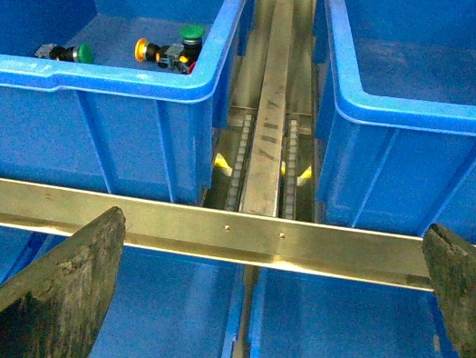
Figure out if the end effector must move up or down in its own image frame to point at the metal cross rail @ 249,226.
(1) up
(2) down
2

fingertips to the metal cross rail @ 249,226, forward component along the gripper's axis only?
(1) 3.7 inches
(2) 7.2 inches
(3) 2.0 inches
(4) 13.7 inches
2

